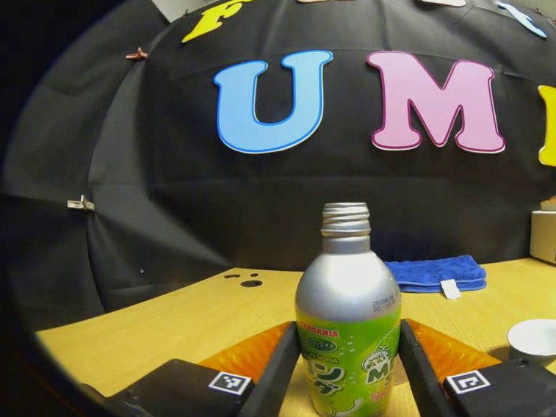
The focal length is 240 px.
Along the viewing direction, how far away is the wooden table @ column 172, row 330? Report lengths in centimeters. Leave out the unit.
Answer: 31.9
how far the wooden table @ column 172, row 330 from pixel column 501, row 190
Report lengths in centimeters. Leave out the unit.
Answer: 79.3
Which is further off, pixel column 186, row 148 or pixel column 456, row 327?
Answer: pixel column 186, row 148
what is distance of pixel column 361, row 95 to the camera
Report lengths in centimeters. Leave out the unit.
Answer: 46.1
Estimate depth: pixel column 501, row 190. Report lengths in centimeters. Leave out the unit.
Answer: 38.7
